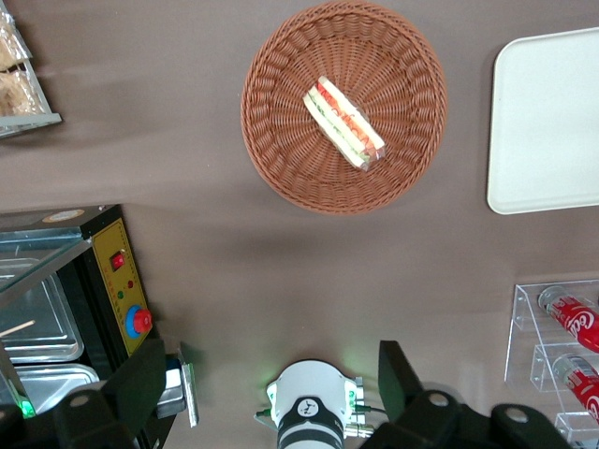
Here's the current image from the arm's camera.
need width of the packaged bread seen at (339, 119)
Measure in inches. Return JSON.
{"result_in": 2.1}
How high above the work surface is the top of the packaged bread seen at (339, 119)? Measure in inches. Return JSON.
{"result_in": 5.1}
